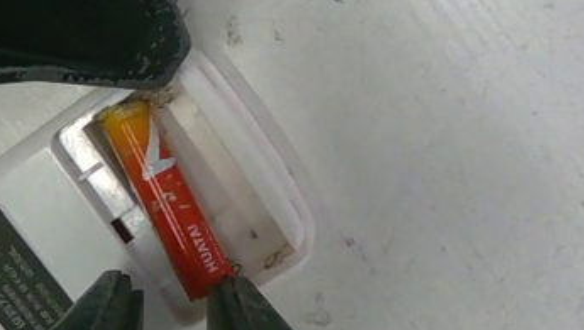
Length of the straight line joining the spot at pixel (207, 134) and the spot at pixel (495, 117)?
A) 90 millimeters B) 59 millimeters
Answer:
B)
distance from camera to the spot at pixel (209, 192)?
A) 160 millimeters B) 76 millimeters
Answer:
A)
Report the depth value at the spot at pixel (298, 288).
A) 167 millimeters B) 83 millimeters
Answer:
A)
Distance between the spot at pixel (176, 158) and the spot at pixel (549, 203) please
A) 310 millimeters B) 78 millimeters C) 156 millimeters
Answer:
B)
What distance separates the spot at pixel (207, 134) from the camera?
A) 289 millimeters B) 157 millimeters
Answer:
B)
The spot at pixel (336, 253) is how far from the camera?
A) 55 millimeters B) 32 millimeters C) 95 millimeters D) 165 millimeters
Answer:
D)
